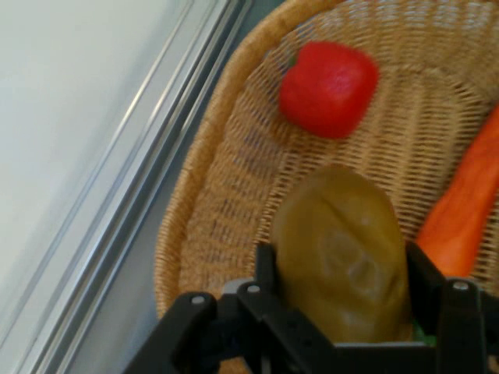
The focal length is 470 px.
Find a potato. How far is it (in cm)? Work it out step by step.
Location: (343, 252)
Endpoints: (277, 260), (405, 250)
Size in the image = √((405 - 277)² + (260 - 250)²) = 128 px
Physical size ≈ 4.4 cm
Depth = focal length · physical size / size in the image = 470 · 4.4 / 128 = 16.2 cm
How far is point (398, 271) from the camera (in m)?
0.15
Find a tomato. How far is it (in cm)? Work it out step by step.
Location: (327, 88)
Endpoints: (306, 130), (348, 46)
Size in the image = √((348 - 306)² + (130 - 46)²) = 94 px
Physical size ≈ 6.8 cm
Depth = focal length · physical size / size in the image = 470 · 6.8 / 94 = 34.0 cm
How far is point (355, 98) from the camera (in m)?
0.34
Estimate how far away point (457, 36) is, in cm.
38.2
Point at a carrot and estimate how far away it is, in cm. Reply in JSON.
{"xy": [464, 214], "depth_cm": 30.7}
